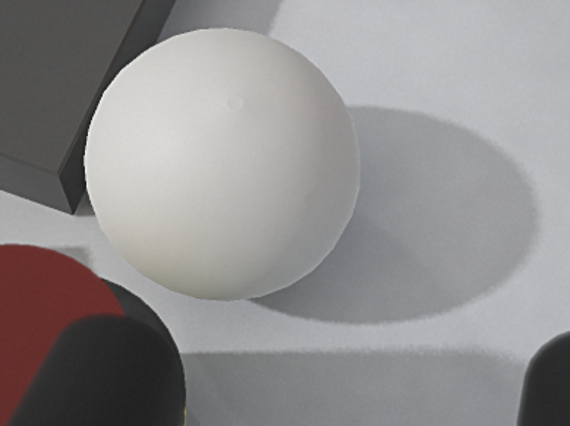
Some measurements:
Estimate how far from the lens the spot at <216, 359> is. Round it. Don't use digits.

twenty-two centimetres

Estimate how far from the lens the ball at <221, 164> is. Round it. Don't use digits.

seventeen centimetres

Estimate how far from the lens the spot at <428, 172> is. Round it. Don't use digits.

twenty-five centimetres

Estimate how far from the lens the spot at <128, 54> is. Round it. Don't use digits.

twenty-two centimetres

Estimate how far from the lens the spot at <224, 384> is. Round it. Don't use digits.

twenty-one centimetres

Estimate how far from the lens the spot at <194, 172> is. Round it. Don't use digits.

seventeen centimetres

In terms of distance to the camera, which is greater: the spot at <144, 309> or the spot at <189, 76>?

the spot at <189, 76>

